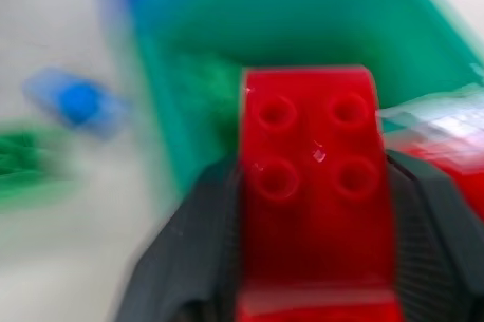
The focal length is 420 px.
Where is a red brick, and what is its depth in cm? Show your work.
Position in the image: (314, 183)
Endpoints: (314, 69), (319, 283)
Size in the image = √((319 − 314)² + (283 − 69)²) = 214 px
Real size ≈ 4.6 cm
Depth = focal length × real size / size in the image = 420 × 4.6 / 214 = 9.0 cm
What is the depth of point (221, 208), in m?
0.07
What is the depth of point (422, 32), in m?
0.26
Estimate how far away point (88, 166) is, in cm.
22.3
